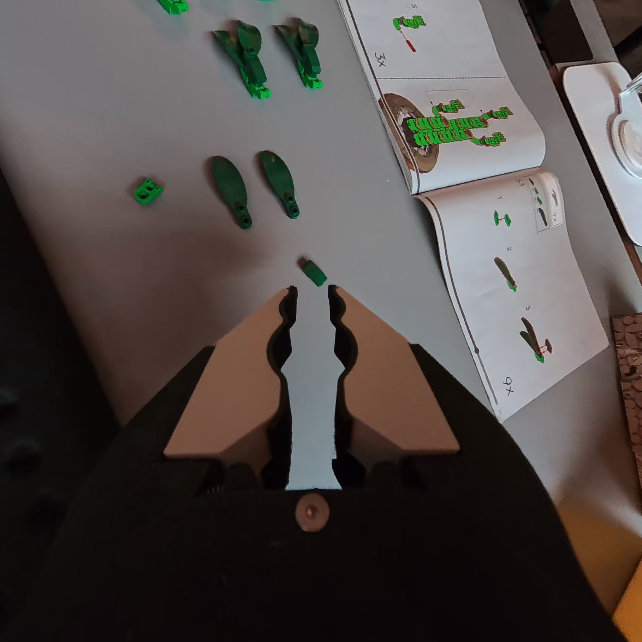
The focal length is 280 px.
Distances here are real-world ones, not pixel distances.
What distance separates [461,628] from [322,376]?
141mm

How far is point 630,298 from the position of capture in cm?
31.5

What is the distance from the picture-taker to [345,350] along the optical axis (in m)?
0.104

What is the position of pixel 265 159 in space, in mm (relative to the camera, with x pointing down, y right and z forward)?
(-103, -35, 178)

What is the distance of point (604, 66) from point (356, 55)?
1.236ft

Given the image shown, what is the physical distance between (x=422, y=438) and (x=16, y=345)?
6.06 inches

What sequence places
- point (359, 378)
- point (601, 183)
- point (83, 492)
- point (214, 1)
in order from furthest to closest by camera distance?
point (601, 183) → point (214, 1) → point (359, 378) → point (83, 492)

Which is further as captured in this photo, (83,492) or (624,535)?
(624,535)

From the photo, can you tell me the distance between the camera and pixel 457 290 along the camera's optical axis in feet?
0.744

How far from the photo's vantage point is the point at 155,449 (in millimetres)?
65

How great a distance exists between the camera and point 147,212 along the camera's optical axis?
154 mm

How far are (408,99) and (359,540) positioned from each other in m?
0.295

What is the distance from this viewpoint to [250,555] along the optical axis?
1.81 inches

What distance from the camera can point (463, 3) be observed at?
0.910 ft

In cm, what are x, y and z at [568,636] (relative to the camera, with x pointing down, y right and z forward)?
(4.2, 3.3, 3.9)

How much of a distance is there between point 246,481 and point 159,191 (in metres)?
0.159

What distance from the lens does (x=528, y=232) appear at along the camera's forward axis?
262mm

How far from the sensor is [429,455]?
0.211 feet

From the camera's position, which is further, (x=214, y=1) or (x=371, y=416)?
(x=214, y=1)

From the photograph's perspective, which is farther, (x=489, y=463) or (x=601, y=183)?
(x=601, y=183)

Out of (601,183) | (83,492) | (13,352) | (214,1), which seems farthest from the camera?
(601,183)

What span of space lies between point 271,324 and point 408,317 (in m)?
0.132

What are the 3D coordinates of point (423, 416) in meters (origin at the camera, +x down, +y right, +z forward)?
(0.024, 0.026, 0.072)
